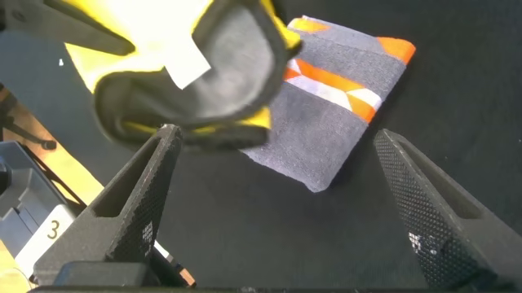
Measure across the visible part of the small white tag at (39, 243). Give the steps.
True size ≈ 14.5 cm
Edge pixels: (20, 269), (68, 208)
Size in pixels = √((68 - 20)² + (269 - 208)²) = 78 px
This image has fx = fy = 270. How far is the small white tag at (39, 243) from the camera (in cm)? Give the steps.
Distance = focal length × true size / size in pixels = 270 × 14.5 / 78 = 50.2 cm
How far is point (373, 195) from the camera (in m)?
0.334
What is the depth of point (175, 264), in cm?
42.8
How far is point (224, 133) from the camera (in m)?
0.185
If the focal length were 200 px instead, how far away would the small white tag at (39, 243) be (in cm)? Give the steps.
Distance = focal length × true size / size in pixels = 200 × 14.5 / 78 = 37.2 cm
